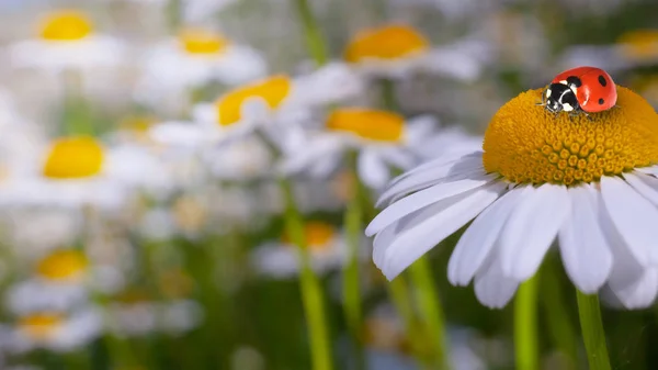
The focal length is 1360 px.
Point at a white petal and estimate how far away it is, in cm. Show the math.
Position in the image: (437, 228)
Edges: (379, 267), (502, 182)
Apparent size = √((502 - 379)² + (267 - 182)²) = 150 px
True size ≈ 1.4 cm
Distance from the camera = focal length · true size / apparent size = 1360 · 1.4 / 150 = 12.7 cm
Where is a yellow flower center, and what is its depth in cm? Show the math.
Position in the image: (386, 44)
Edges: (345, 49), (426, 38)
Apparent size = √((426 - 345)² + (49 - 38)²) = 82 px
True size ≈ 1.4 cm
Distance from the camera = focal length · true size / apparent size = 1360 · 1.4 / 82 = 23.2 cm
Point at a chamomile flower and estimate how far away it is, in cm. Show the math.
Position in the image: (261, 107)
Edges: (156, 139), (358, 78)
Apparent size = √((358 - 156)² + (139 - 78)²) = 211 px
True size ≈ 3.2 cm
Distance from the camera = focal length · true size / apparent size = 1360 · 3.2 / 211 = 20.6 cm
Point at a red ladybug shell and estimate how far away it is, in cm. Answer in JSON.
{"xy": [590, 88], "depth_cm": 13.2}
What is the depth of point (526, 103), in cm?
13.5
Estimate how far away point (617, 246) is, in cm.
11.9
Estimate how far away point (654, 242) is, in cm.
11.5
